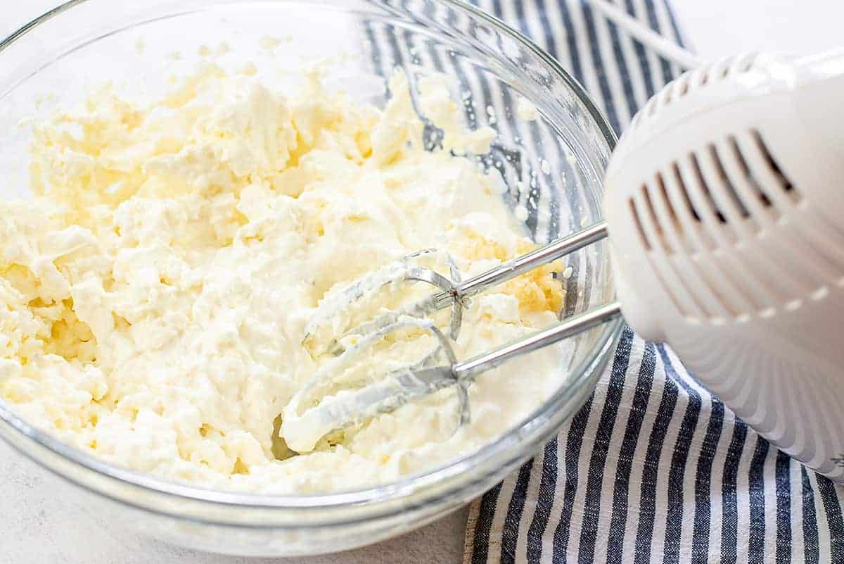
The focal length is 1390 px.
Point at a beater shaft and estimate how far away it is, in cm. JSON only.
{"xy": [523, 263], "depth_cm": 51.9}
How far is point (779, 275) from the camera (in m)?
0.41
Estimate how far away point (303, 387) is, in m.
0.54
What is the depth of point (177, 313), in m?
0.55
